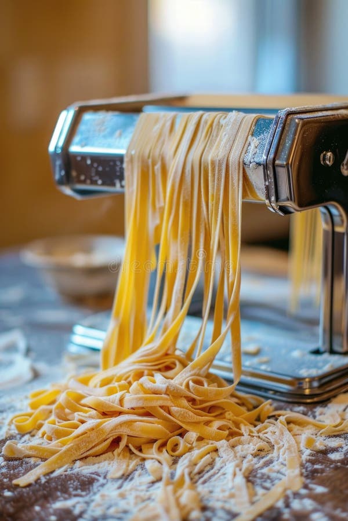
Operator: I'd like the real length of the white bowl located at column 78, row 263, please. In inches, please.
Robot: 4.9 in
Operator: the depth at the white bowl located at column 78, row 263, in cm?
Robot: 136.7 cm
